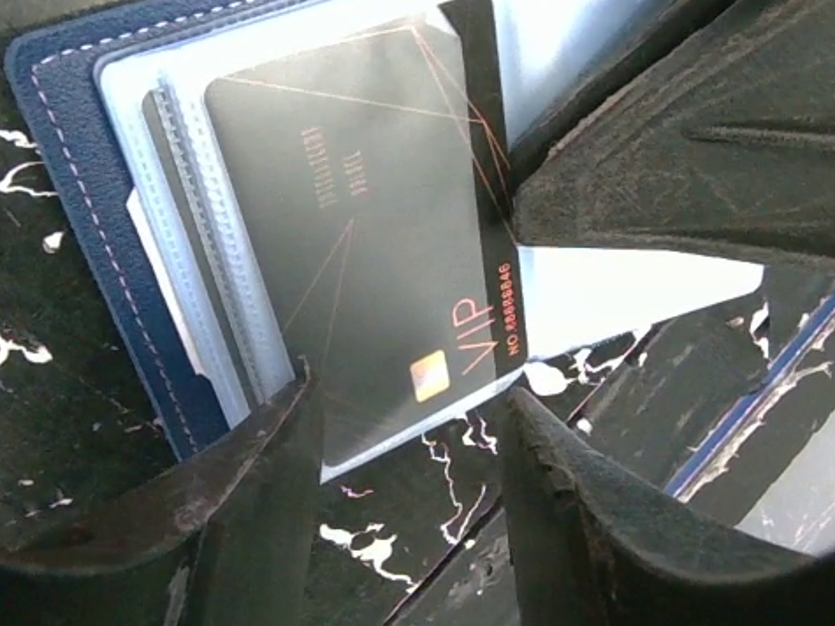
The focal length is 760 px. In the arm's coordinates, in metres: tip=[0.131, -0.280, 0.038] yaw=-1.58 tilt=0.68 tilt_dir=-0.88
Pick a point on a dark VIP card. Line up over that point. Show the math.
Dark VIP card: pixel (361, 122)
Going straight down, the gripper lands at: (381, 373)
Gap right in the image ≈ -0.003 m
Gap up in the image ≈ 0.052 m
Image right, in the arm's axes = (cos(yaw), sin(yaw)) = (cos(-1.58), sin(-1.58)) = (-0.009, -1.000)
Image up, in the arm's axes = (-sin(yaw), cos(yaw)) = (1.000, -0.009)
Move = gap right × image right + gap up × image up = -0.003 × (-0.009, -1.000) + 0.052 × (1.000, -0.009) = (0.052, 0.003) m
New position = tip + move = (0.131, -0.280) + (0.052, 0.003) = (0.183, -0.277) m
Length of the move = √(0.052² + 0.003²) = 0.052 m
Lined up already (within 0.02 m)? 0.052 ≥ 0.02, so no
